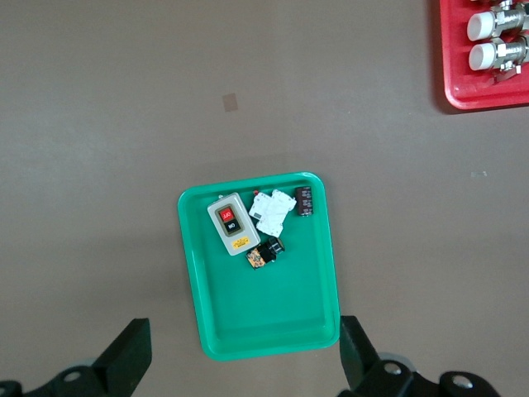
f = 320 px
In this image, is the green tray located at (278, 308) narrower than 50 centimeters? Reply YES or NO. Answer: YES
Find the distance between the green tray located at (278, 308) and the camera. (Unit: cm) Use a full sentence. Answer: From where the picture was taken, the green tray located at (278, 308) is about 61.5 centimeters away.
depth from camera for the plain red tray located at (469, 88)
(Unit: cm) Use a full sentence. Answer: The plain red tray located at (469, 88) appears at a camera distance of 56.1 centimeters.
